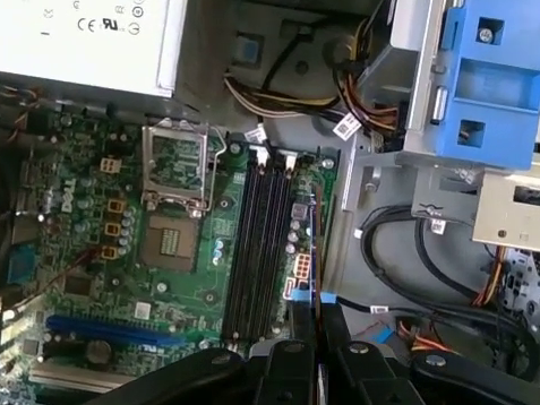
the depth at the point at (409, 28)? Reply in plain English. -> The photo places the point at (409, 28) at a depth of 0.192 meters.
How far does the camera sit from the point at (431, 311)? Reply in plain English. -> The point at (431, 311) has a depth from the camera of 0.354 meters.
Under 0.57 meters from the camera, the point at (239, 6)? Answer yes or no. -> yes
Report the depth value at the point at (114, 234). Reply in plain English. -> The distance from the camera to the point at (114, 234) comes out to 0.346 meters.
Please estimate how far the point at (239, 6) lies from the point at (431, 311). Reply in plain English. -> The point at (239, 6) and the point at (431, 311) are 0.283 meters apart.
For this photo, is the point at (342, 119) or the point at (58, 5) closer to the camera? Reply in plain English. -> Measured from the camera, the closer of the point at (342, 119) and the point at (58, 5) is the point at (58, 5).
